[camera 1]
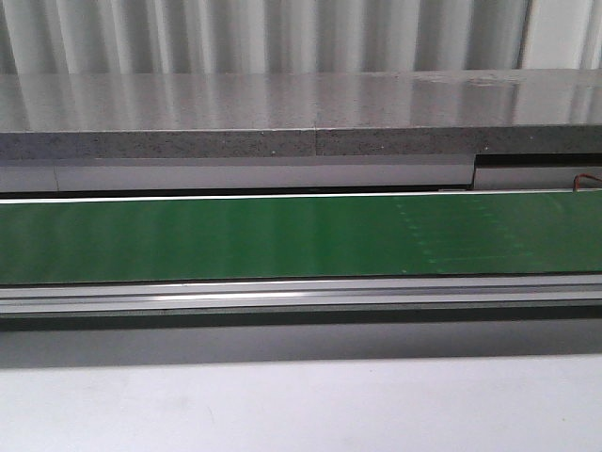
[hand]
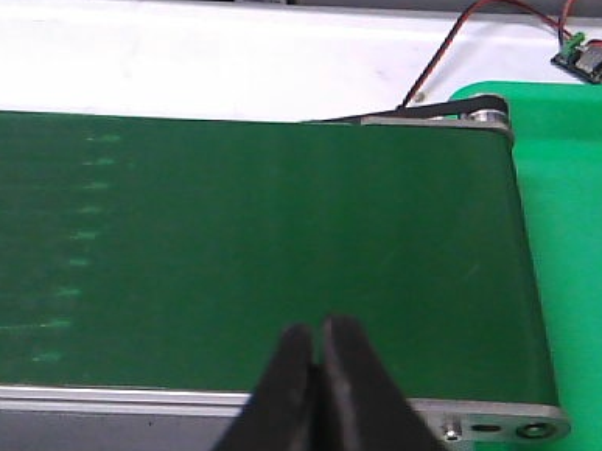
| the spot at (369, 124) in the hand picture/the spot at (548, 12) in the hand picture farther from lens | The spot at (548, 12) in the hand picture |
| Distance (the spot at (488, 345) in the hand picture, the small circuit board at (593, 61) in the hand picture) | 28 centimetres |
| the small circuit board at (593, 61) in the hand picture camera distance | 51 centimetres |
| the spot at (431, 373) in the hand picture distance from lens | 31 centimetres |
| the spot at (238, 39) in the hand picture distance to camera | 53 centimetres |
